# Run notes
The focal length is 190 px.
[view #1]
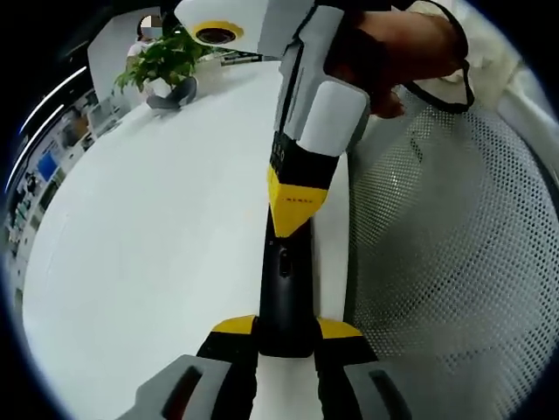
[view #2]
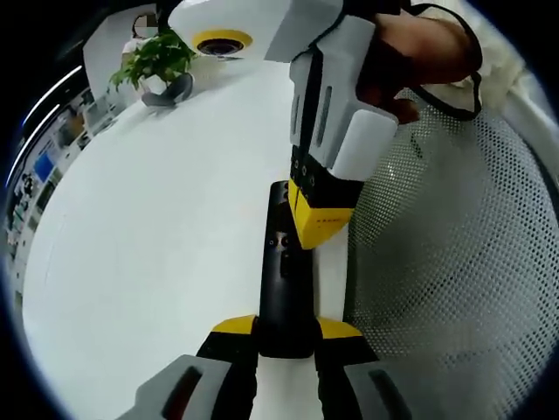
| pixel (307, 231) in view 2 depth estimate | 102 millimeters. |
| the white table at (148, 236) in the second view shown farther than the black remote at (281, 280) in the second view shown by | 29 millimeters. |
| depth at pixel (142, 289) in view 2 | 130 millimeters. |
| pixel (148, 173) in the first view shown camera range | 229 millimeters. |
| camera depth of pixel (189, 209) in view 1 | 185 millimeters. |
